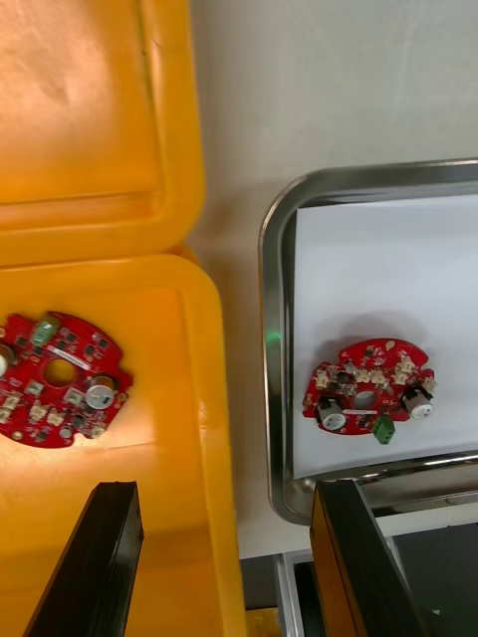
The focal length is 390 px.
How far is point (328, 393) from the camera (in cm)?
27.3
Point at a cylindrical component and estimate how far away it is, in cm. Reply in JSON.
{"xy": [100, 392], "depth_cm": 23.6}
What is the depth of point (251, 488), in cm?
31.1
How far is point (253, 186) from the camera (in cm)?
22.6
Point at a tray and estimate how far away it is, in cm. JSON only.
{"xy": [291, 490], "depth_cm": 29.8}
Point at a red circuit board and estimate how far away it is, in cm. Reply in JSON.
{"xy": [89, 352], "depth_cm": 24.6}
